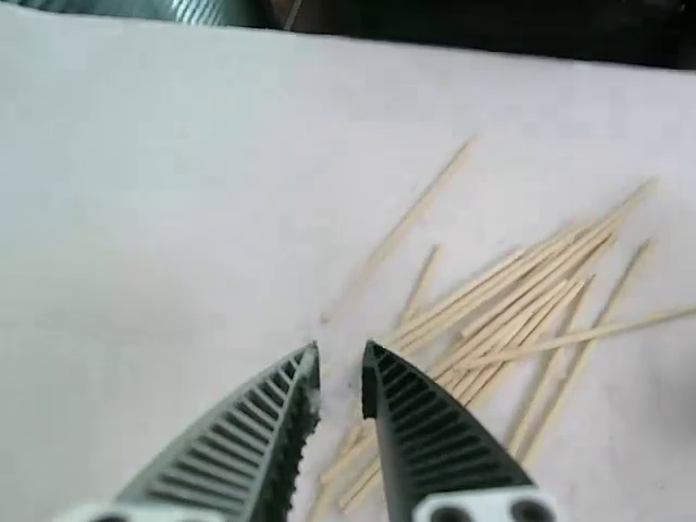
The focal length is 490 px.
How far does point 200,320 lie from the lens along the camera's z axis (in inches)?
12.20

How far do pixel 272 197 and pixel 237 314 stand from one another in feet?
0.28

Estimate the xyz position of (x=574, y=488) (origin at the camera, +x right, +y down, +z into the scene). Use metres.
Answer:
(0.121, 0.120, 0.255)

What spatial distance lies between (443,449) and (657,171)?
316 mm

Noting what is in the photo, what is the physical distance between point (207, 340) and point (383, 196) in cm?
14.8

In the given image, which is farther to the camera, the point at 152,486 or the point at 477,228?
the point at 477,228

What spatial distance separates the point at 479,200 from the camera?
1.064ft

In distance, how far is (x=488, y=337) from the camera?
0.28 m

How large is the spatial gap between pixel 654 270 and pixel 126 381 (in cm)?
32.1

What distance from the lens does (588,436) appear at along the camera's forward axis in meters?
0.26

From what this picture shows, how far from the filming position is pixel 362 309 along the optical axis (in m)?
0.30

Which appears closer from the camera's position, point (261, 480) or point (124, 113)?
point (261, 480)

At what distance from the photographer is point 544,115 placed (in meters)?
0.34

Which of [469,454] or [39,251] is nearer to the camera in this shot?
[469,454]

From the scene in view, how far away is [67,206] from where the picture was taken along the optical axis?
0.34 metres

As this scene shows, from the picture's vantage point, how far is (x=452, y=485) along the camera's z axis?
0.264 feet

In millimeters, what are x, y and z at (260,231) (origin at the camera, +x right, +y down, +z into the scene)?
(-53, -17, 330)

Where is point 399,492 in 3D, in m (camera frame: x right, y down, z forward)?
(0.010, 0.039, 0.081)

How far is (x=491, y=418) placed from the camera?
10.61 inches

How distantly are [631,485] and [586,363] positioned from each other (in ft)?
0.21

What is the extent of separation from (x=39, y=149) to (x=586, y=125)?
1.255 feet
